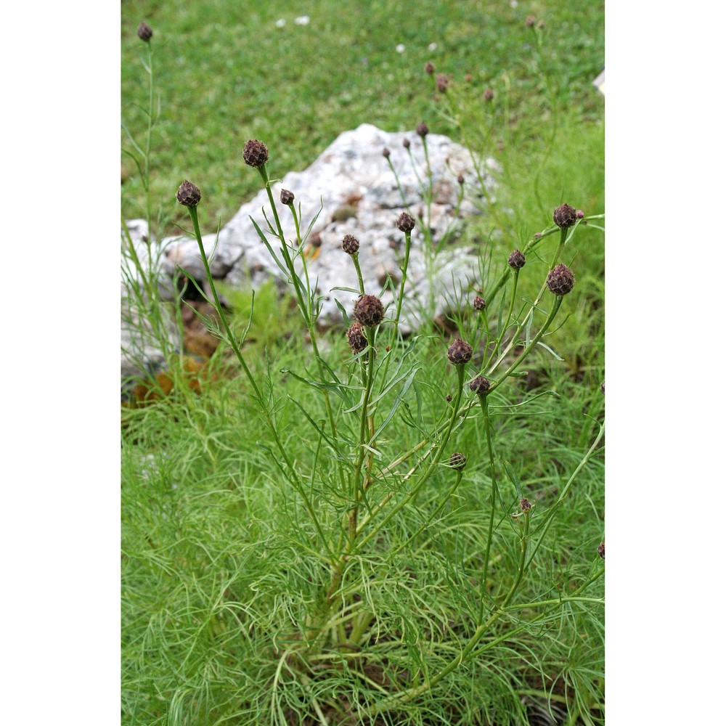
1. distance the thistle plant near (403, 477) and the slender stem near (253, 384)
12cm
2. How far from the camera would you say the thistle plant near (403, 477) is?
71cm
